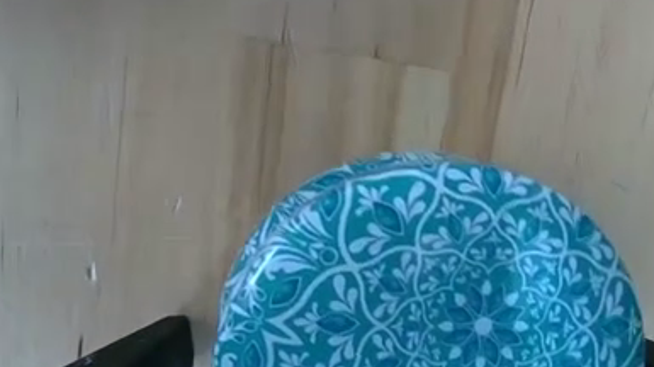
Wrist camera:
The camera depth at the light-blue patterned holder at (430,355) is 3.1 inches.
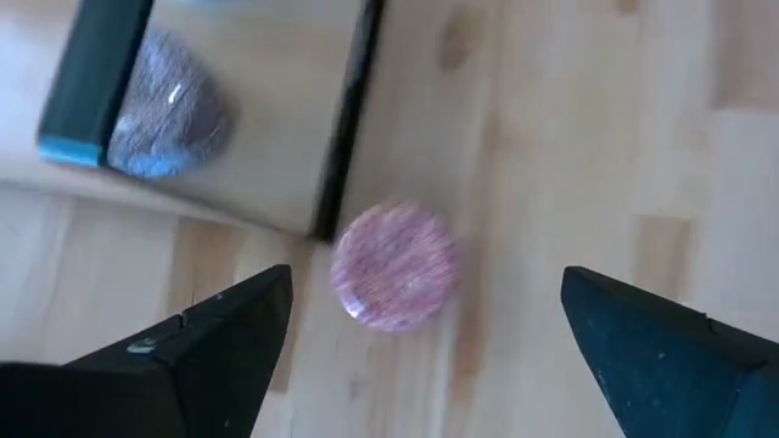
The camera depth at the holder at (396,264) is 7.7 inches.
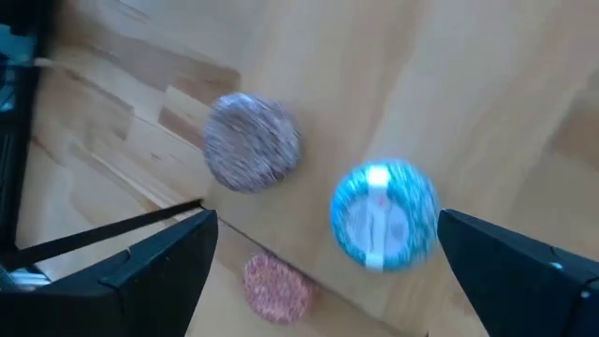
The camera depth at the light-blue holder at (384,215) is 5.9 inches.
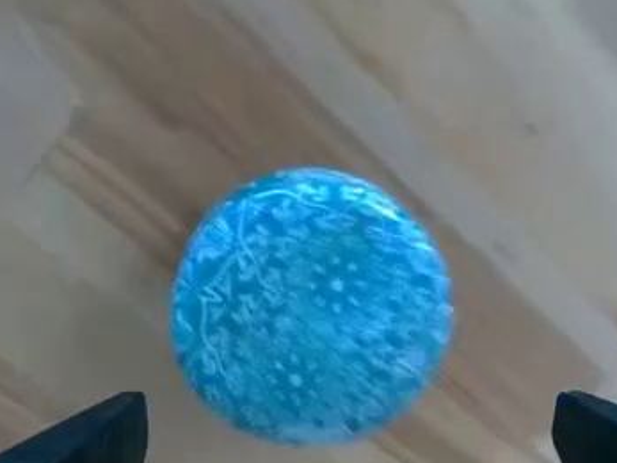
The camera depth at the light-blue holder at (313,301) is 4.8 inches.
